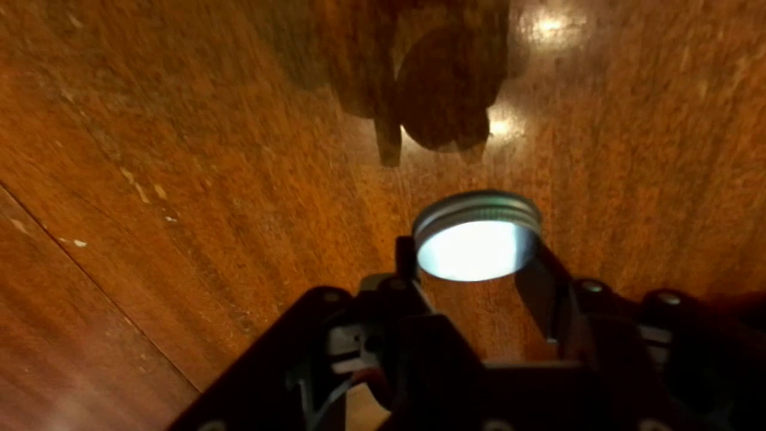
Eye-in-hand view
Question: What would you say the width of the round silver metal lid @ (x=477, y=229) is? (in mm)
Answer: 40 millimetres.

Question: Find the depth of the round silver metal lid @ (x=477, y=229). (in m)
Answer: 0.136 metres.

